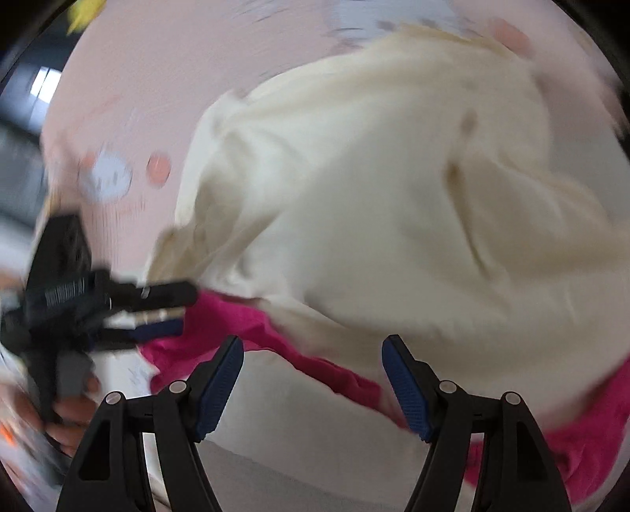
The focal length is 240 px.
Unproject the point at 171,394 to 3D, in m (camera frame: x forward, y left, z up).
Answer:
(0.066, 0.050, -0.044)

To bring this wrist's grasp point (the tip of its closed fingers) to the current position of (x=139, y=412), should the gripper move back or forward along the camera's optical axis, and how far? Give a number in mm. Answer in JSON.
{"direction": "back", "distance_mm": 73}

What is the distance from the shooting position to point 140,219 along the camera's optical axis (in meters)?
0.342

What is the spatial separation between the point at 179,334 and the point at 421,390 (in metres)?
0.216

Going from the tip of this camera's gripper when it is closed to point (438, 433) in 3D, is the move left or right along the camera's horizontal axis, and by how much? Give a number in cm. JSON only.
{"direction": "right", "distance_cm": 3.5}

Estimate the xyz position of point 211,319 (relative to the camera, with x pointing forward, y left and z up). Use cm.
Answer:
(20.7, 9.6, -4.7)

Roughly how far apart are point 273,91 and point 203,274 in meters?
0.239

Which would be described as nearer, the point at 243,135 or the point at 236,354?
the point at 236,354

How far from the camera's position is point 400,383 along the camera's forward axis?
87mm

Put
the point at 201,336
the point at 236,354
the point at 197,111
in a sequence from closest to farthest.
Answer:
1. the point at 236,354
2. the point at 201,336
3. the point at 197,111

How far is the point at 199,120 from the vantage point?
0.988ft

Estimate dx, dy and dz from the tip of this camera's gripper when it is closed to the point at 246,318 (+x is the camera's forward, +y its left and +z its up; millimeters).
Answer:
(66, 59, -6)

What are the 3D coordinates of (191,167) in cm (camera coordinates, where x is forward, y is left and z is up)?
(29.6, 17.9, 14.4)

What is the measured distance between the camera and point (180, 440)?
47mm

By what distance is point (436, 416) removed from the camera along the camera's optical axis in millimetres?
61

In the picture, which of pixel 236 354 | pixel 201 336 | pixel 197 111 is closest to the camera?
pixel 236 354

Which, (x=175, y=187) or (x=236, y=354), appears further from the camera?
(x=175, y=187)

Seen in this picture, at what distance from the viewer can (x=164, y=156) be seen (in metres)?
0.334

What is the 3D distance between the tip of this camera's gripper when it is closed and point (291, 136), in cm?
20.7

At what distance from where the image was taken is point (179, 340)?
0.676 ft

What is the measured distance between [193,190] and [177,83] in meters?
0.232

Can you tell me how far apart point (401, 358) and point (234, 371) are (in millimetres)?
73

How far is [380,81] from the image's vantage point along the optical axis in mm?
195

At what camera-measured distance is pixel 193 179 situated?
0.949 feet

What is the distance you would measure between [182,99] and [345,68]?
0.282 metres

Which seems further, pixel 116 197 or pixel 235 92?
pixel 116 197

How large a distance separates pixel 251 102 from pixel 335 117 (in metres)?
0.132
